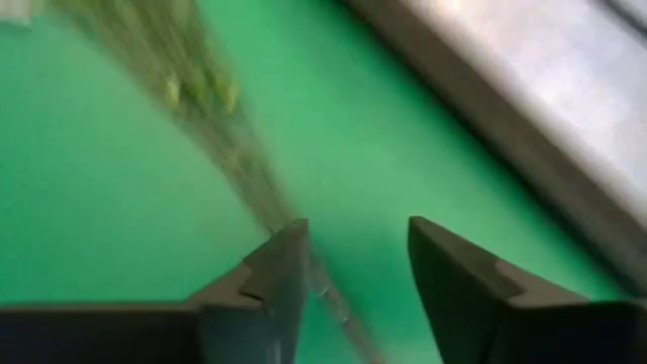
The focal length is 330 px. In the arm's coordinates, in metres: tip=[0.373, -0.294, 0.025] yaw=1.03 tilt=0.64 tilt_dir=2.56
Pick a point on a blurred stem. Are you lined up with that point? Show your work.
Blurred stem: at (265, 192)
Going straight down, the gripper lands at: (347, 240)
Gap right in the image ≈ -0.032 m
Gap up in the image ≈ 0.019 m
Image right, in the arm's axes = (cos(yaw), sin(yaw)) = (cos(1.03), sin(1.03)) = (0.515, 0.857)
Image up, in the arm's axes = (-sin(yaw), cos(yaw)) = (-0.857, 0.515)
Move = gap right * image right + gap up * image up = -0.032 * (0.515, 0.857) + 0.019 * (-0.857, 0.515) = (-0.033, -0.018) m
Target = tip + move = (0.373, -0.294) + (-0.033, -0.018) = (0.340, -0.312) m
Length of the move = sqrt((-0.033)^2 + (-0.018)^2) = 0.038 m
Lined up (within 0.02 m)? 0.038 >= 0.02, so no
